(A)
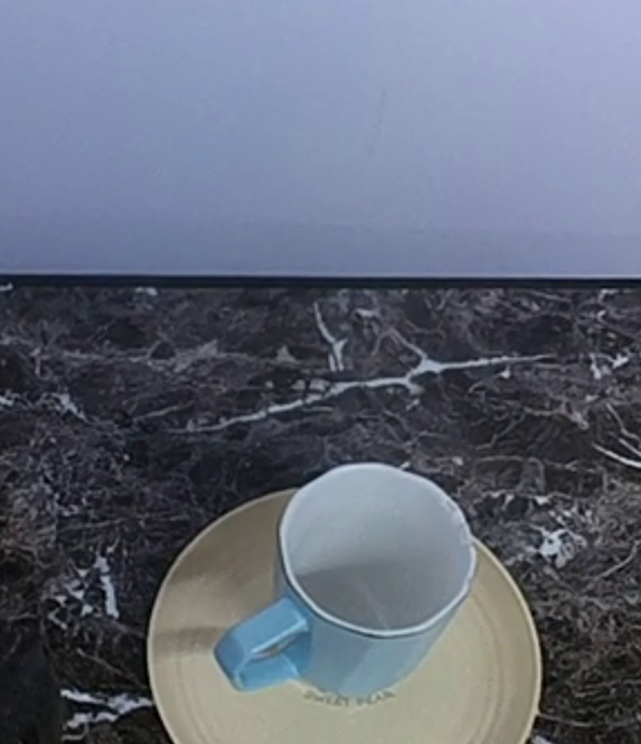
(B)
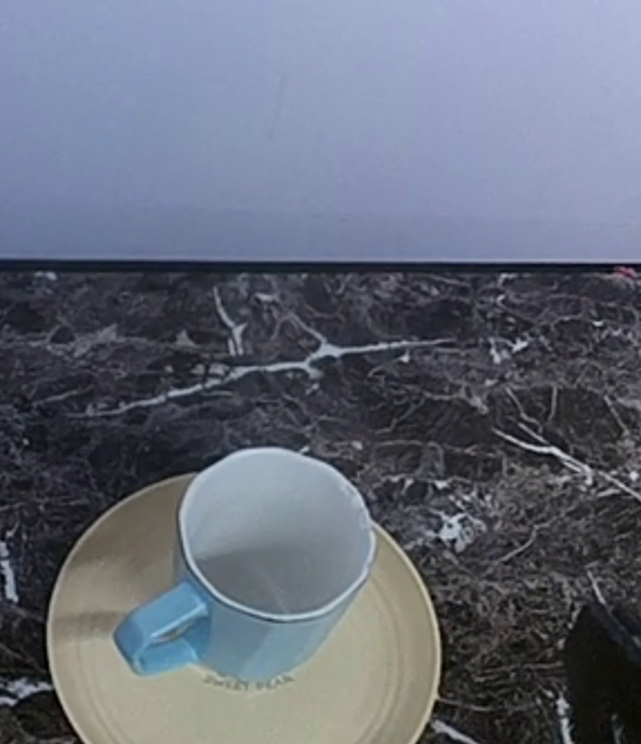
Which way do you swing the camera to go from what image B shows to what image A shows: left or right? Left
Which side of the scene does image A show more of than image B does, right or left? Left
